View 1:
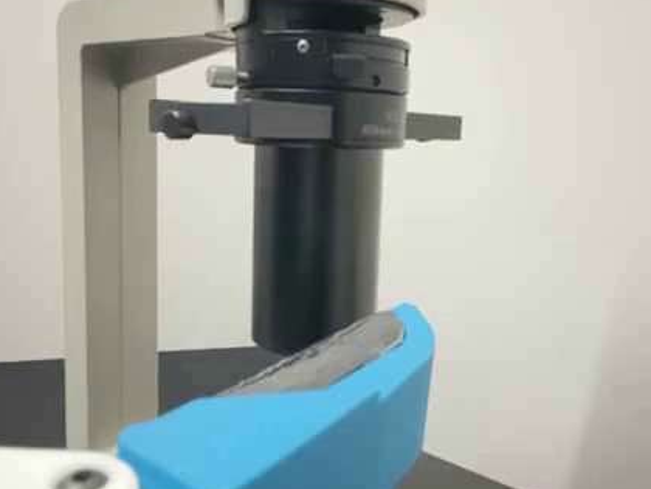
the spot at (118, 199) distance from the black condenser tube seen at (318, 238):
14.2 cm
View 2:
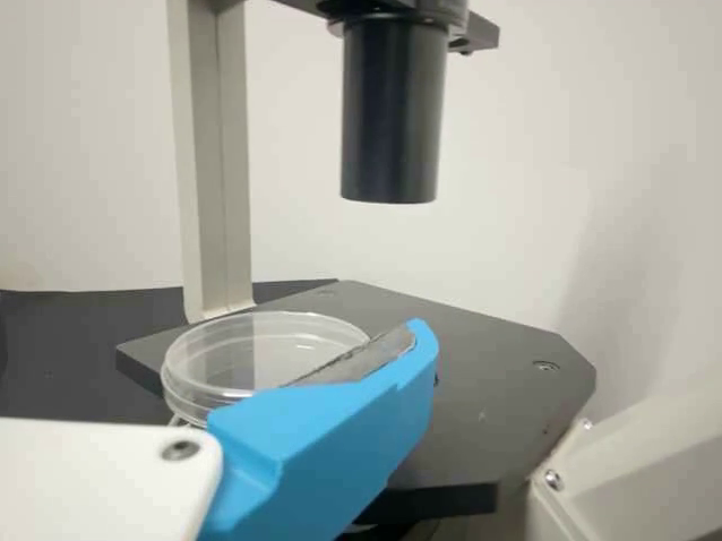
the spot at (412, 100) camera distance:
19.9 cm
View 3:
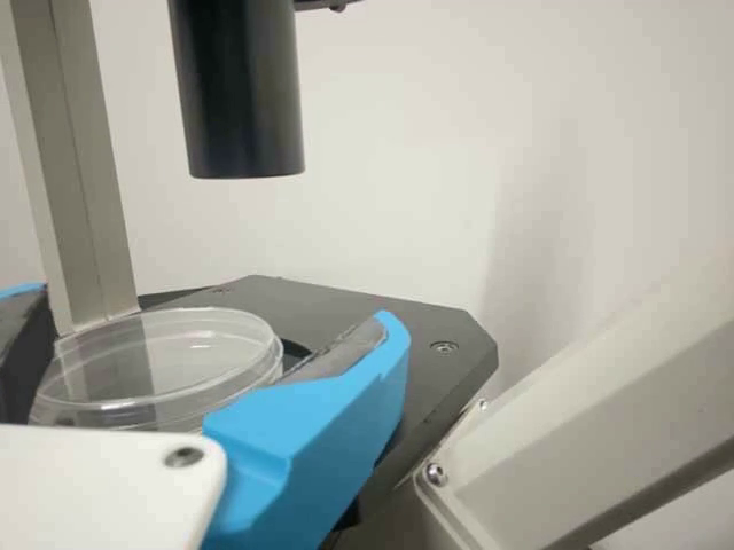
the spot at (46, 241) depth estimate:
26.1 cm
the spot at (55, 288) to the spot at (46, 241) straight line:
2.5 cm
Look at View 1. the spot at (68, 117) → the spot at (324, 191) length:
15.3 cm
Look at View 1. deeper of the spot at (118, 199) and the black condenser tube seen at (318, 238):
the spot at (118, 199)
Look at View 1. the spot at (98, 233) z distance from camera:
32.2 cm
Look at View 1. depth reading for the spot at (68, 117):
31.3 cm
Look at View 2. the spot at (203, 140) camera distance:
29.1 cm
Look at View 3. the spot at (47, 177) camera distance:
25.4 cm
